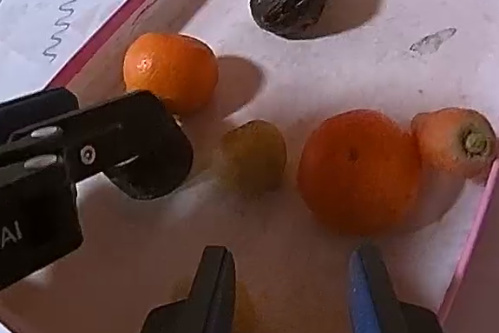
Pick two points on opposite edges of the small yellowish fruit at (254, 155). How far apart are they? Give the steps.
Real span ≈ 2.7 cm
Endpoints: (254, 120), (254, 198)
Apparent span = 198 - 120 = 78 px
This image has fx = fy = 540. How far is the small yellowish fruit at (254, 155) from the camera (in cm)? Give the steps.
Distance from the camera = focal length · real span / apparent span = 540 · 2.7 / 78 = 18.7 cm
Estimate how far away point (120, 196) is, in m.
0.210
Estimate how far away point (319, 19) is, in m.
0.256
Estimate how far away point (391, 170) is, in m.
0.153
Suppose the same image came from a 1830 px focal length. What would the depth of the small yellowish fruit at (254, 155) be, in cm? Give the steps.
Distance from the camera = focal length · real span / apparent span = 1830 · 2.7 / 78 = 63.3 cm
